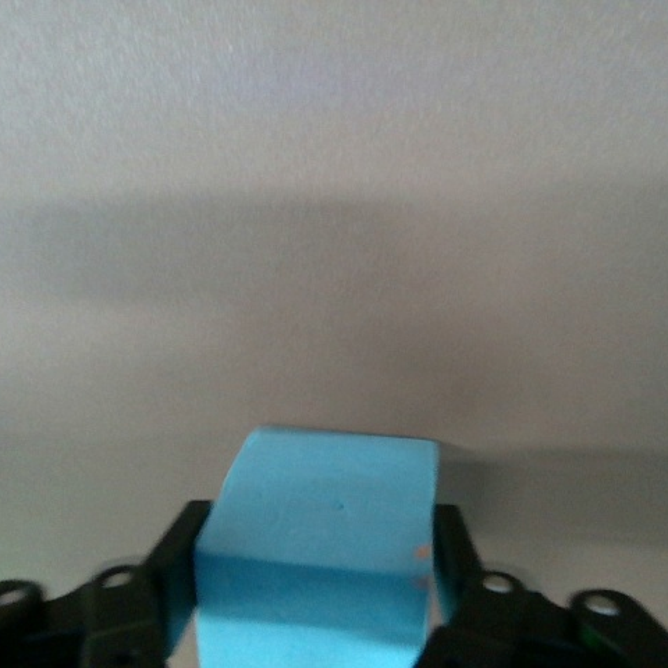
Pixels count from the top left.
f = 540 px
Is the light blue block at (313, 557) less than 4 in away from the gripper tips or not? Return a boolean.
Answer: true
